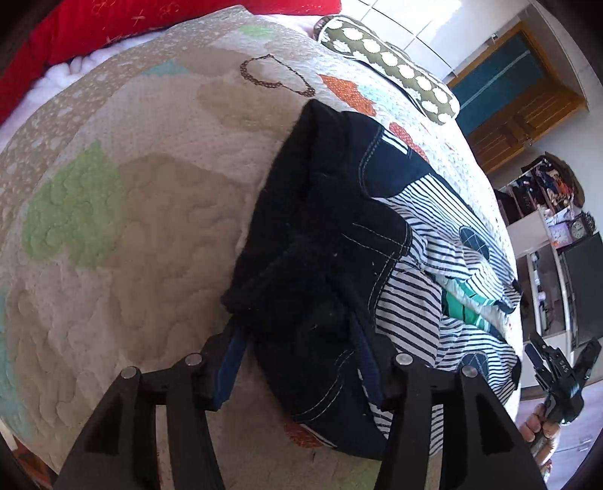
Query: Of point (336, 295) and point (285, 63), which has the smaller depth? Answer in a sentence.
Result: The closer one is point (336, 295).
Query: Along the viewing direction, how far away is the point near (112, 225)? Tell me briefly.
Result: 9.9 cm from the camera.
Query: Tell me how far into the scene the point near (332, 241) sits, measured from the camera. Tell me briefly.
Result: Around 13.9 cm.
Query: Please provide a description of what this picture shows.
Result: Black gripper jaws are positioned at a dark garment with black-and-white striped fabric lying on a beige patchwork quilt, with pillows, shelves and a second gripper held by a hand also in view.
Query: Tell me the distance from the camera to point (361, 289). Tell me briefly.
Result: Around 13.7 cm.
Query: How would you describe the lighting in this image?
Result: Bright enough to see clearly, with indoor lighting.
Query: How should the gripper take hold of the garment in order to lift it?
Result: Pinch a thick fold of fabric firmly.
